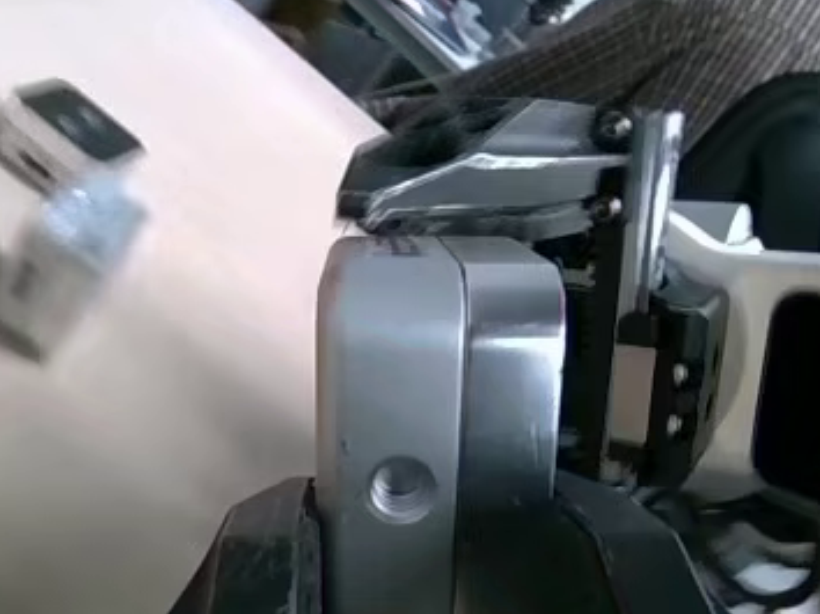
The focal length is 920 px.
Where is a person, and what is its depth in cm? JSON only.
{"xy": [797, 15], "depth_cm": 85.2}
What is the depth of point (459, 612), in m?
0.094
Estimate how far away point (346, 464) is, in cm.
9.1
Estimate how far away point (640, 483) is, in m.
0.163
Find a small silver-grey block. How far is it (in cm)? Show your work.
Location: (438, 452)
Endpoints: (316, 447), (554, 447)
Size in the image = 554 − 316 = 238 px
Real size ≈ 2.4 cm
Distance = focal length × real size / size in the image = 920 × 2.4 / 238 = 9.3 cm
